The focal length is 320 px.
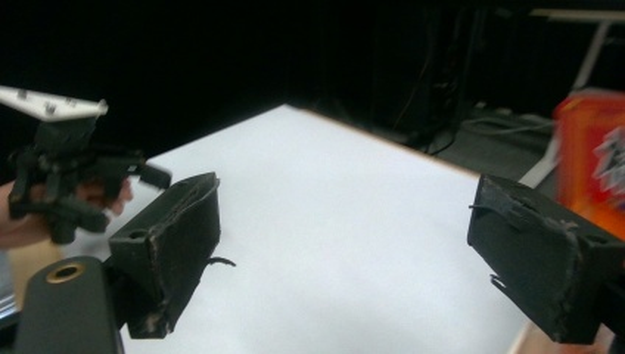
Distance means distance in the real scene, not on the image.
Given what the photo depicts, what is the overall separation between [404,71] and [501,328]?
1.394 meters

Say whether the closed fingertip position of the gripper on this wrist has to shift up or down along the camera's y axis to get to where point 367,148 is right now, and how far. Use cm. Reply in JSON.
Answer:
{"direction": "up", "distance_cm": 5.8}

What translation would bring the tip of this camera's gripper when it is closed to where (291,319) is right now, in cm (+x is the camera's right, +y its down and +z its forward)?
(-2.9, 13.4, 20.2)

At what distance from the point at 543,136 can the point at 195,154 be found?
6.485 feet

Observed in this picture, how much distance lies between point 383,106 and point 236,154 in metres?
1.194

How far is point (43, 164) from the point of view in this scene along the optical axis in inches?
11.95

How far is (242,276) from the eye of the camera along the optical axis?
0.361 meters

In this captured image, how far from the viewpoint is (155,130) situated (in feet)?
3.966

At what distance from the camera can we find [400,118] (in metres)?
1.683

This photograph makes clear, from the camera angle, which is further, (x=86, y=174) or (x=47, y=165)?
(x=86, y=174)

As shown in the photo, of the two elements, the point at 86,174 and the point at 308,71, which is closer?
the point at 86,174

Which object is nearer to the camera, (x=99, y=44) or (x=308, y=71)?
(x=99, y=44)

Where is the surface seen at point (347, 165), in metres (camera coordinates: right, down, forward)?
(0.059, -0.018, 0.535)

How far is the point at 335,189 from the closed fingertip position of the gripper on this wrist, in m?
0.372

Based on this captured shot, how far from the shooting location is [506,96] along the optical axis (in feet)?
6.631

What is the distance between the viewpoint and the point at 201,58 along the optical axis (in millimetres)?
1238

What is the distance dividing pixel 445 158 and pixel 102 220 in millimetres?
1701

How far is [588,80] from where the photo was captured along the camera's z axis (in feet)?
4.362

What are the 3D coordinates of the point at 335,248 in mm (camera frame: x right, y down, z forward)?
(28, 87, 386)

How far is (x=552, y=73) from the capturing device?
70.11 inches

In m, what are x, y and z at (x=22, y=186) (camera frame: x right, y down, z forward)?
(-0.261, 0.009, 0.288)

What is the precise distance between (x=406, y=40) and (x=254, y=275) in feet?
4.462

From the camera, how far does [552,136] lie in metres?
1.811

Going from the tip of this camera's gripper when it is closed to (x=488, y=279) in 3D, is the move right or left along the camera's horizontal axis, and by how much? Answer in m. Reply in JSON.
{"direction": "right", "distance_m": 0.177}

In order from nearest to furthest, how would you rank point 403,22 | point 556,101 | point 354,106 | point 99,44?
point 99,44 → point 403,22 → point 354,106 → point 556,101

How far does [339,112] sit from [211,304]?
151.7cm

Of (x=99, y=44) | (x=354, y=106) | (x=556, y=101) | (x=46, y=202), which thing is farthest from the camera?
(x=556, y=101)
